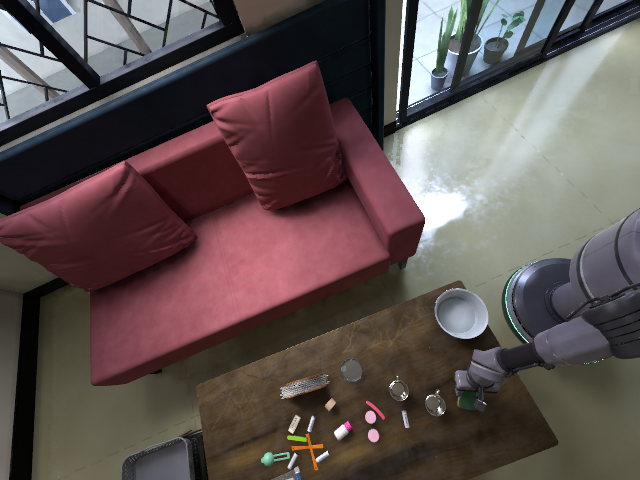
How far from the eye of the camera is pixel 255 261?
53.88 inches

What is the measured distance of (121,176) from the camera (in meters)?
1.14

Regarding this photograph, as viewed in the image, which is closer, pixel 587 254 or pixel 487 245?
pixel 587 254

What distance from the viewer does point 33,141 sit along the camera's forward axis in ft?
3.76

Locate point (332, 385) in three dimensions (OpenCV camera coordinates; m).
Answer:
(0.046, 0.531, 1.058)

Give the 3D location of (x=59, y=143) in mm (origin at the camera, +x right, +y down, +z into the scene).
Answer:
(-1054, -390, 1174)

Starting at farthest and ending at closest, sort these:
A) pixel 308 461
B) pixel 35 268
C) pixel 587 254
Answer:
pixel 35 268, pixel 308 461, pixel 587 254

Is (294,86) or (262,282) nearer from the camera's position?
(294,86)

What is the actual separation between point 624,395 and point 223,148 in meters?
2.02

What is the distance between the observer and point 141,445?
1507 millimetres

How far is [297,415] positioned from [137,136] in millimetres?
1320

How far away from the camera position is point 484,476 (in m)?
1.21

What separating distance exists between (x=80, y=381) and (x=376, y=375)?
1781 millimetres

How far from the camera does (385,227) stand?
1.13 metres

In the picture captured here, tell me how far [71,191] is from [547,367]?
160.9 centimetres

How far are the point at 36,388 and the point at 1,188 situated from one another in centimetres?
127.3

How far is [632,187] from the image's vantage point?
156.1 cm

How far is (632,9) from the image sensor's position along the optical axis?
2003 millimetres

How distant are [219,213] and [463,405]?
4.371 ft

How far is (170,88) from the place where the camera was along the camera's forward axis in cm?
116.3

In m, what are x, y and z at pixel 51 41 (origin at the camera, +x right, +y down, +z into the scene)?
(-0.926, -0.685, 1.001)

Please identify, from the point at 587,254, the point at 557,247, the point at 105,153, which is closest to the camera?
the point at 587,254

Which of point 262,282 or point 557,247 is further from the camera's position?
point 557,247
